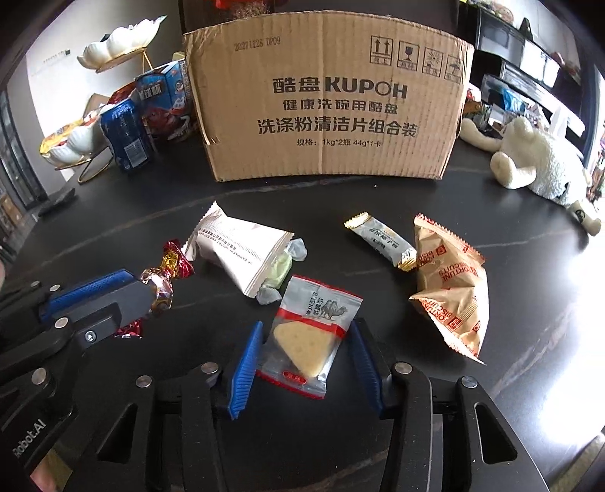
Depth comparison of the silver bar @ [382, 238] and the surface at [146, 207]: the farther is the surface at [146, 207].
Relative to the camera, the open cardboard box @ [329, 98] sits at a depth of 14.6 cm.
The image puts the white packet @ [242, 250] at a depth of 13.9 cm.
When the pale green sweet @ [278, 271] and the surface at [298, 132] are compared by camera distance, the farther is the surface at [298, 132].
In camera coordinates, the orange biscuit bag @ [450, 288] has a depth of 9.9 cm.
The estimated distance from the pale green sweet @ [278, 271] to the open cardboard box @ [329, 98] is 13.4 cm.
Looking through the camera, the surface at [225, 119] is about 15.5 cm away.
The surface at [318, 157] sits 19.1 cm from the camera.
